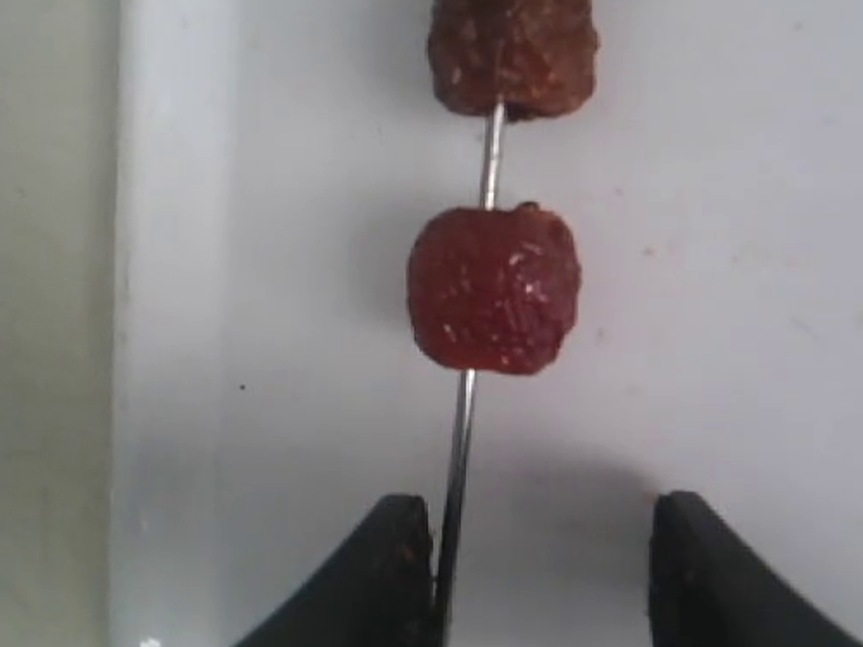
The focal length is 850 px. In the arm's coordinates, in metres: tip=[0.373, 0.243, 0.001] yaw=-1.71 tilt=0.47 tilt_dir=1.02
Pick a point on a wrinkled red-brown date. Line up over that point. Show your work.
Wrinkled red-brown date: at (492, 275)
Spot straight below the gripper: (580, 521)
Offset right in the image: about -0.001 m
Offset up in the image: about 0.041 m
Image right, in the arm's axes = (cos(yaw), sin(yaw)) = (cos(-1.71), sin(-1.71)) = (-0.139, -0.990)
Image up, in the arm's axes = (-sin(yaw), cos(yaw)) = (0.990, -0.139)
Move = offset right * image right + offset up * image up = -0.001 * (-0.139, -0.990) + 0.041 * (0.990, -0.139) = (0.041, -0.005) m
Goal = tip + move = (0.373, 0.243) + (0.041, -0.005) = (0.414, 0.238) m
Distance to move = sqrt(0.041^2 + (-0.005)^2) = 0.041 m
Already lined up (within 0.02 m)? 0.041 >= 0.02, so no
